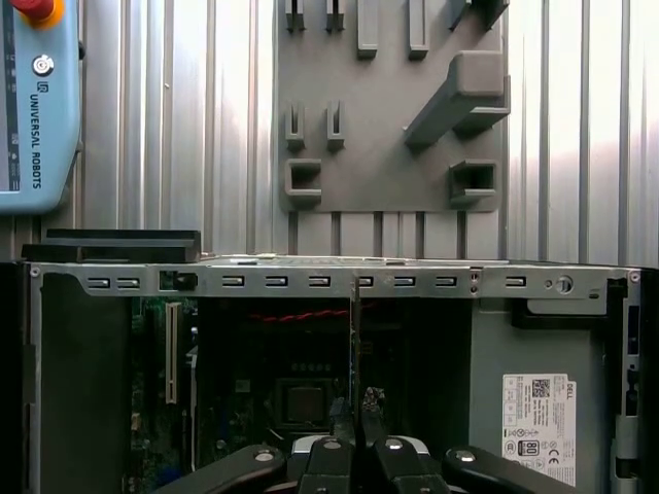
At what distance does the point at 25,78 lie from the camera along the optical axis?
1.107ft

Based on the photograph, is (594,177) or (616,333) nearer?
(616,333)

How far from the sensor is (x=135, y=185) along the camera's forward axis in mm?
372

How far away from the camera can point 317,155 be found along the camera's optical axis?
37.2 cm

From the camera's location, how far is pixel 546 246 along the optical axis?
384 mm

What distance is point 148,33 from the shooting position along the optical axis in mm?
374

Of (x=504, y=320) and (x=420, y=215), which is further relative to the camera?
(x=420, y=215)

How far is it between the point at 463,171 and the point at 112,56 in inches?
13.26

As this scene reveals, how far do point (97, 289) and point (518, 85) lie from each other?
1.281ft

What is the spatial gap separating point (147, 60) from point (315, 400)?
1.135 ft

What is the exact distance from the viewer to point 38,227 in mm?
369

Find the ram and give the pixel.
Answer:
[355,329]

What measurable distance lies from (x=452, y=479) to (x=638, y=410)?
18.5 centimetres

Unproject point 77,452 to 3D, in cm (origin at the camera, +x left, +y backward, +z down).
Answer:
(17.5, -28.1, 14.0)

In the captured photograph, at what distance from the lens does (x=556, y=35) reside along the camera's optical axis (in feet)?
1.27

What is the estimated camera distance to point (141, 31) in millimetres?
373

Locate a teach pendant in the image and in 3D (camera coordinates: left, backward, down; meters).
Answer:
(36, 103), at (0.244, -0.337, -0.125)

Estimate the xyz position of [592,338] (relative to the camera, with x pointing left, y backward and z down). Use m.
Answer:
(-0.149, -0.228, 0.048)

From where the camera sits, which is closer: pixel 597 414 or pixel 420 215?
pixel 597 414
